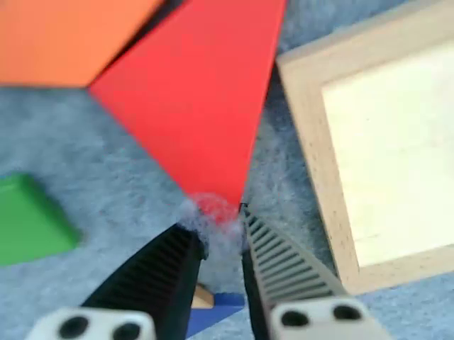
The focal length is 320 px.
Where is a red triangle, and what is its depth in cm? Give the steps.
Pixel: (191, 100)
Opposite edges: (104, 70), (263, 107)
Span in the image = sqrt((263 - 104)**2 + (107 - 70)**2) = 163 px
Actual span ~ 4.4 cm
Distance = focal length * actual span / span in the image = 320 * 4.4 / 163 = 8.6 cm
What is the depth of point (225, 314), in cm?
15.7
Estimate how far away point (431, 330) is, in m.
0.196
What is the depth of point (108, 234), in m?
0.133
